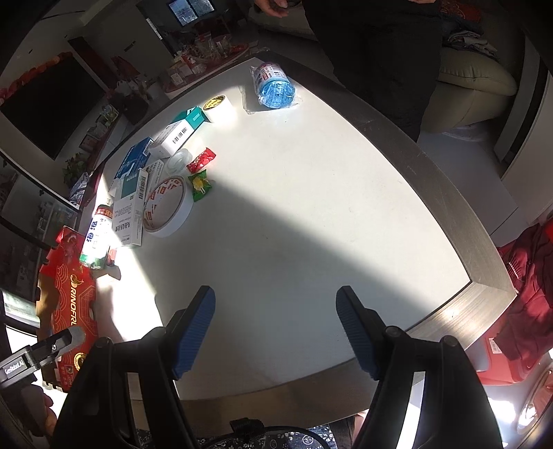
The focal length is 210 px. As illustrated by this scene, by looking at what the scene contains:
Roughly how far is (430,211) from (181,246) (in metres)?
0.251

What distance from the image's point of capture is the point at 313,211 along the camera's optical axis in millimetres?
178

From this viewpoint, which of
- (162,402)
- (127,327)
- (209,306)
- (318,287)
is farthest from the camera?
(127,327)

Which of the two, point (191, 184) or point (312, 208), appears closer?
point (312, 208)

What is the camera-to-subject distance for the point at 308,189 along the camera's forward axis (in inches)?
7.38

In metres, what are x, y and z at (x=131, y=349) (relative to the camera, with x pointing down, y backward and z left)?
(0.046, -0.064, 0.058)

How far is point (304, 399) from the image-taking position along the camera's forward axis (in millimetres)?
129

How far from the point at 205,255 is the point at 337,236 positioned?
133 mm

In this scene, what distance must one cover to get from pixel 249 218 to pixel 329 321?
0.386ft

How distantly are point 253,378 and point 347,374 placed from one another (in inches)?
3.05

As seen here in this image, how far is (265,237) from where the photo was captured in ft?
0.623

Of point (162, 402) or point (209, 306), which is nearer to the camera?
point (162, 402)

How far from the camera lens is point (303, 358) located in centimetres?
14.2

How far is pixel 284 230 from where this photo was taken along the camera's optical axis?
0.183 metres

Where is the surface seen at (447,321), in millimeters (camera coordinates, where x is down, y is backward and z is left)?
(58, -103, -119)

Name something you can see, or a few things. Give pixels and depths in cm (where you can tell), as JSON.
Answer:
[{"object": "blue roll", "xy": [275, 88]}, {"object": "red box", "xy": [71, 297]}, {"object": "large tape roll", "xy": [167, 206], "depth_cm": 26.2}]

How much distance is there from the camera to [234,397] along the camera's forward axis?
0.150 m

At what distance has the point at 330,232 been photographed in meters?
0.166
